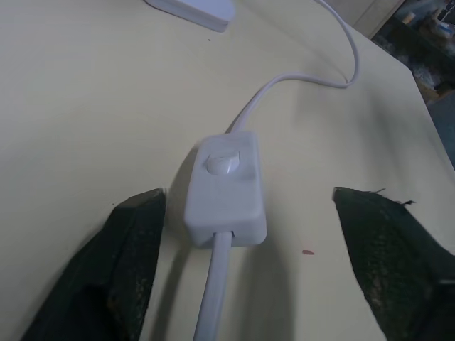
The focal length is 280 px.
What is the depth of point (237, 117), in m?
0.16
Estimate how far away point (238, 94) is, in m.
0.18
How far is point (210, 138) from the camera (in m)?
0.12
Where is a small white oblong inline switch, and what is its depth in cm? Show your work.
Position in the image: (222, 163)
Edge pixels: (207, 163), (239, 163)
Apparent span = 239 − 207 = 32 px
Physical span ≈ 1.2 cm
Distance = focal length × physical span / apparent span = 280 × 1.2 / 32 = 10.5 cm
